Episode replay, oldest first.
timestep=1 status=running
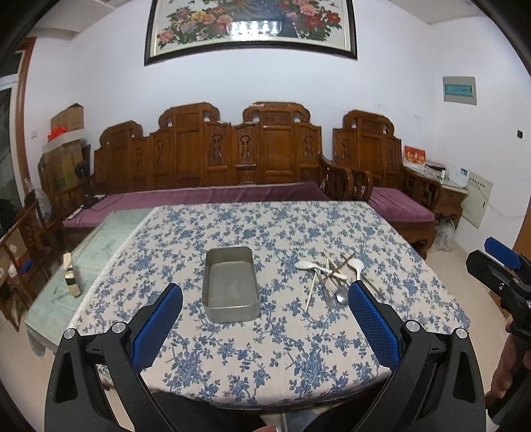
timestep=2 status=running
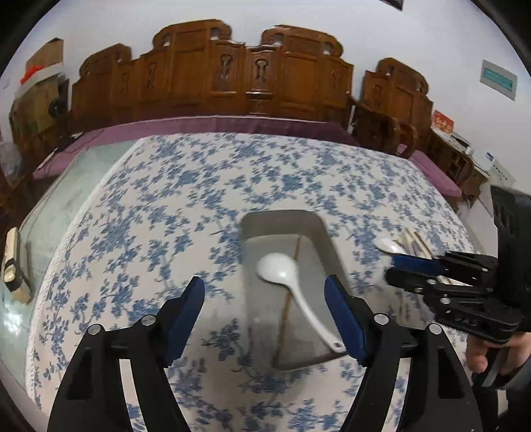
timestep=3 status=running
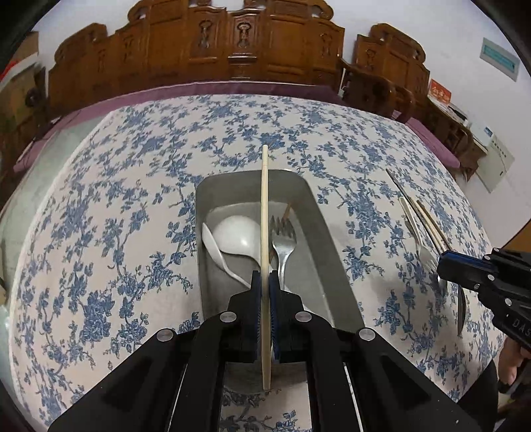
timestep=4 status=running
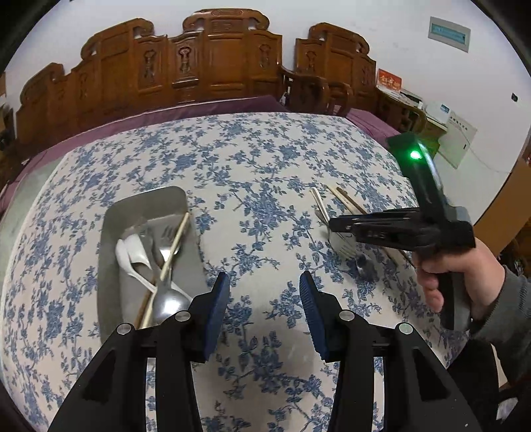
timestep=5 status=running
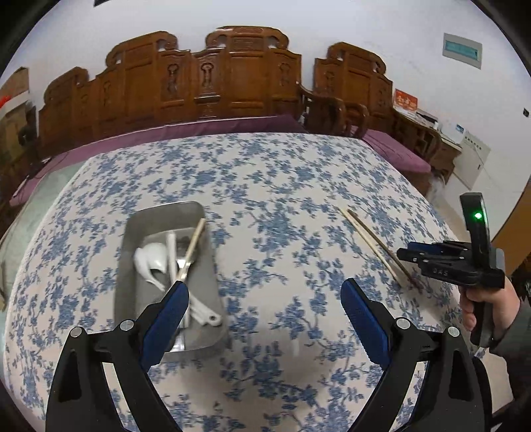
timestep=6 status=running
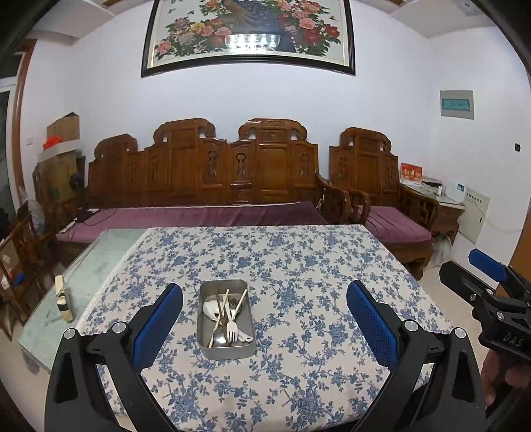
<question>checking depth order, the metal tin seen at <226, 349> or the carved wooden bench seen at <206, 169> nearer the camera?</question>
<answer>The metal tin.</answer>
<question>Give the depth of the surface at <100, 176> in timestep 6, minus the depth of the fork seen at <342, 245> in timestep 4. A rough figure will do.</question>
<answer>1.11 metres.</answer>
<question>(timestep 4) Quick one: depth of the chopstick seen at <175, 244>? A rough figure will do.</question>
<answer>0.23 metres.</answer>
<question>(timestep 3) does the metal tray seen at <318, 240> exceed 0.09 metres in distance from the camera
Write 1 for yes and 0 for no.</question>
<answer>1</answer>
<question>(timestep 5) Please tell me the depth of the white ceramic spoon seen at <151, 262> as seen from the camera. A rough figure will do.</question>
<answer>0.24 metres.</answer>
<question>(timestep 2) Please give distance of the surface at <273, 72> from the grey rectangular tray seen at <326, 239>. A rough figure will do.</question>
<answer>1.18 metres.</answer>
